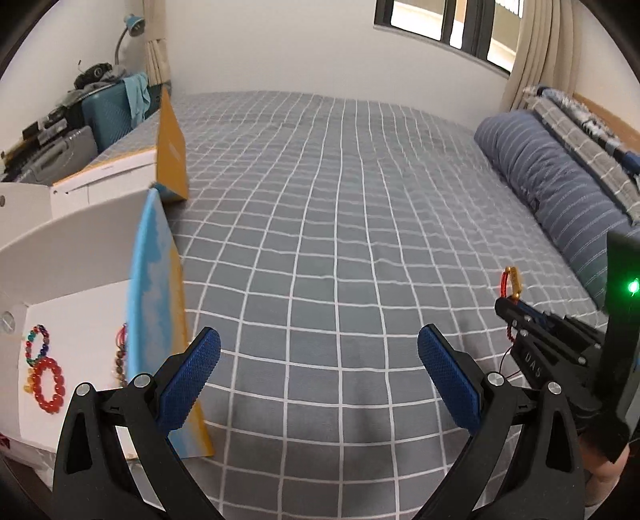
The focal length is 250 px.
**Can you tell how far the spot at (x=301, y=428) is from the camera? Tell me briefly.**
Maybe 178 mm.

**Can you tell how far the spot at (x=251, y=378) is from the camera? Tell me briefly.**
Maybe 204 mm.

**Can you tell how far the spot at (x=136, y=197) is from the camera? Tell me briefly.**
Maybe 192 mm.

**Can you tell how far the spot at (x=147, y=381) is from the camera? Tell me briefly.**
Maybe 61 mm.

**Can you tell how far the spot at (x=163, y=279) is from the camera? Tell me briefly.**
Maybe 190 mm.

**Can you tell how far the spot at (x=385, y=375) is from the camera? Tell me briefly.**
Maybe 218 mm.

